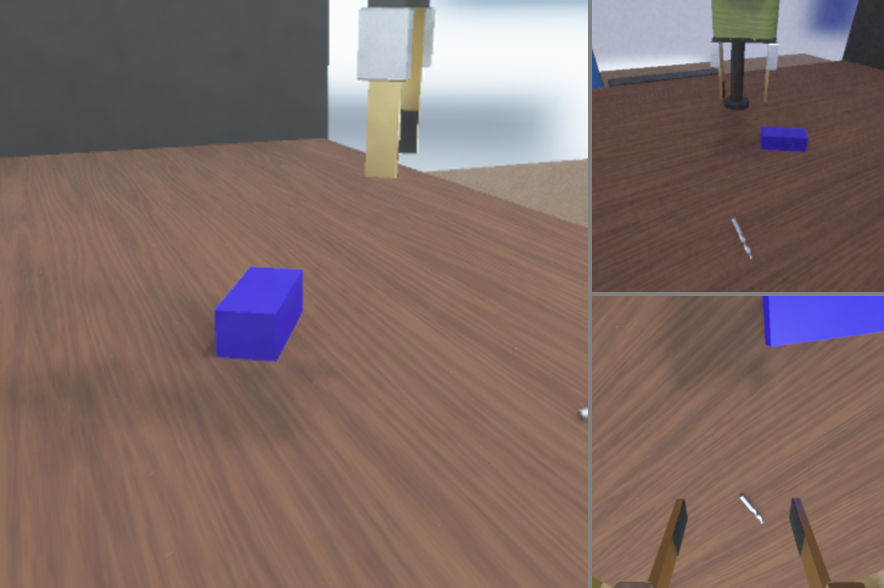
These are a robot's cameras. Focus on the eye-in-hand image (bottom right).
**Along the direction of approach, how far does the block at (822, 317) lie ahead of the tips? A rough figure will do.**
13 centimeters

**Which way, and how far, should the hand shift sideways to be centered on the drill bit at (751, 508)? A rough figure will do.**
Right: 2 centimeters

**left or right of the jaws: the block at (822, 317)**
Right

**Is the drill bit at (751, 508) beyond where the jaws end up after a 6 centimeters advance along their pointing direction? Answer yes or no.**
Yes

